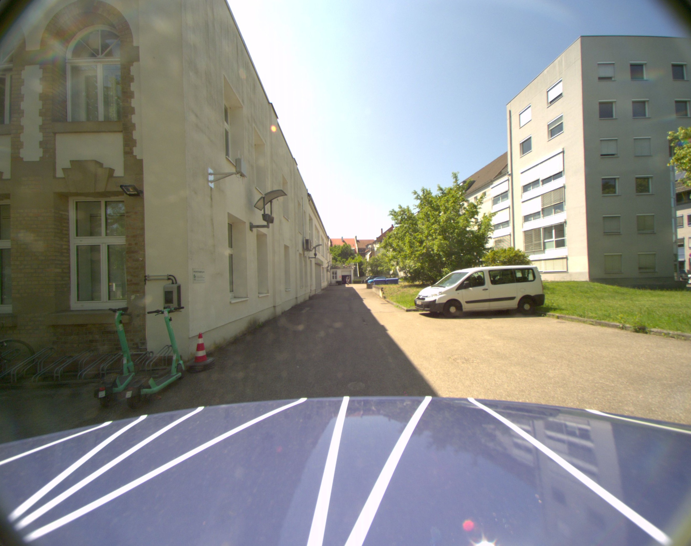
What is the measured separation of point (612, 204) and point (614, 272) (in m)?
5.39

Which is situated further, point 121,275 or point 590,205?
point 590,205

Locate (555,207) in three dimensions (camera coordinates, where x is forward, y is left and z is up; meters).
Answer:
(21.92, -18.84, 6.17)

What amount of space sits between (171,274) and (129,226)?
4.05 ft

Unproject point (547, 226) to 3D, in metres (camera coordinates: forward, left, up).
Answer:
(22.47, -18.57, 4.58)

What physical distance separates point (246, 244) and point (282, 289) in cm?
428

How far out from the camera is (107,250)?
4764mm

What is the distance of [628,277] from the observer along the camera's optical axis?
1926cm

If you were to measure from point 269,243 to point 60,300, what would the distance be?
5785 mm

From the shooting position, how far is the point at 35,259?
450cm

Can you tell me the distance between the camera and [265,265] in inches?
360

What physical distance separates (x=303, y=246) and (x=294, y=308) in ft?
17.1

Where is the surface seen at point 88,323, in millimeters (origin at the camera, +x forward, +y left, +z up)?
(4446, 4734, -876)

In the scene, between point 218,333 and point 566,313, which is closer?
point 218,333

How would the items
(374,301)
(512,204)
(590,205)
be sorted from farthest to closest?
(512,204) → (590,205) → (374,301)

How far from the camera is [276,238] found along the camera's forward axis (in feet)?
33.6

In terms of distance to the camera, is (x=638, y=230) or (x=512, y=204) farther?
(x=512, y=204)

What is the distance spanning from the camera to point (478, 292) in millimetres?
9035

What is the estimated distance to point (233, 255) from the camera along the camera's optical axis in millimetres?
7141

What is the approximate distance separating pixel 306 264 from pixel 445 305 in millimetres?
12106

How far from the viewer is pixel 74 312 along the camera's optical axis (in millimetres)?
4777

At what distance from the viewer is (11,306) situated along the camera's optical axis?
4502mm

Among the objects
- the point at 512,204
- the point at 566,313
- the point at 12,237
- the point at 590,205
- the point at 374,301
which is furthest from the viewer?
the point at 512,204
